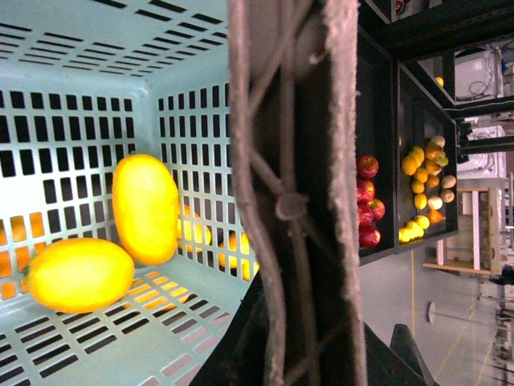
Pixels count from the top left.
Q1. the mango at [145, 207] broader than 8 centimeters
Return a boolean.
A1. False

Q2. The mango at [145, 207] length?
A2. About 10.1 centimeters.

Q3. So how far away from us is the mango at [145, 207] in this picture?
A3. About 28.0 centimeters.

